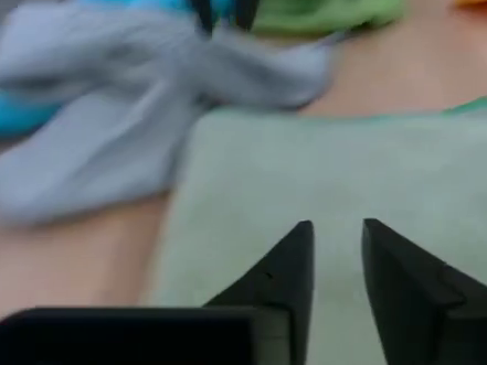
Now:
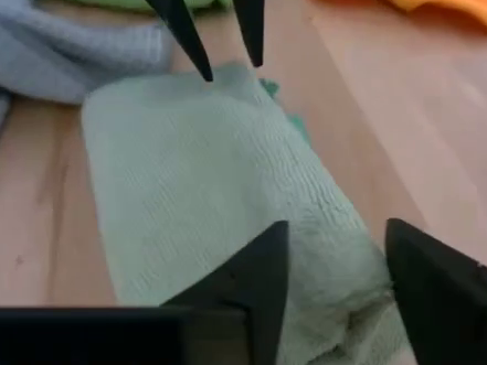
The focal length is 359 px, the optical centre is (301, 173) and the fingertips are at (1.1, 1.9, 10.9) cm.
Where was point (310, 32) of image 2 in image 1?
[466, 45]
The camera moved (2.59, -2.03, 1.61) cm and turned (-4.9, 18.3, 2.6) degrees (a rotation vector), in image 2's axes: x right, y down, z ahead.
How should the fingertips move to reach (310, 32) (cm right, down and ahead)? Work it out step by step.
Same point in image 1: (466, 45)
Lens distortion: small
Without the rotation = (466, 45) rotated by (4.9, -18.3, -2.6) degrees = (338, 17)
Parallax in x = 338 - 310 = 28 px
Pixels from centre = 338 - 301 = 37 px
Depth = (focal length * move right - pixels from centre * move ahead) / parallax = (359 * 2.59 - 37 * 1.61) / 28 = (929.81 - 59.57) / 28 = 870.24 / 28 = 31.1 cm
Right of the camera = (x - centre x) * depth / focal length = (310 - 301) * 31.1 / 359 = 0.8 cm
Down from the camera = (y - centre y) * depth / focal length = (32 - 173) * 31.1 / 359 = -12.2 cm
From the fingertips = (right, down, depth) - fingertips = (0.8, -12.2, 31.1) - (1.1, 1.9, 10.9) = (-0.3, -14.1, 20.2) cm
If I closed now, would that point be between the fingertips? no
